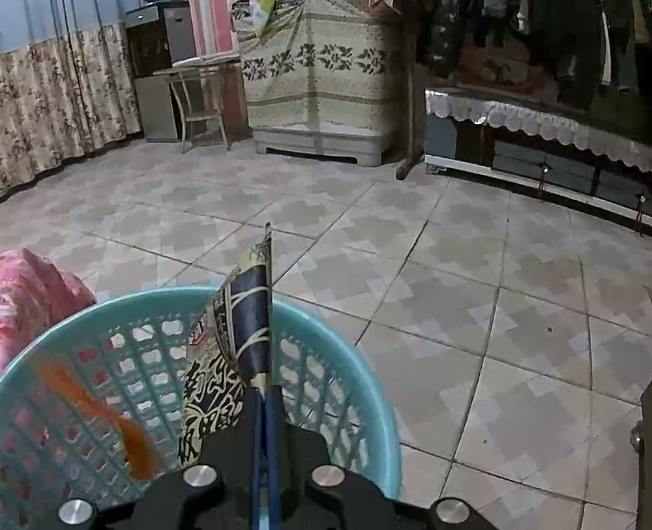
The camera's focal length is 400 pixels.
distance camera to the point at column 212, row 469:
7.3 cm
distance camera to the point at column 176, row 504:
6.2 cm
distance camera to the point at column 132, row 281:
115.5 cm
distance camera to the point at column 139, row 463:
30.0 cm
distance camera to the point at column 117, row 257:
128.4 cm
distance camera to the point at column 515, row 450:
67.1 cm
the point at column 27, row 456 distance from lens:
18.7 cm
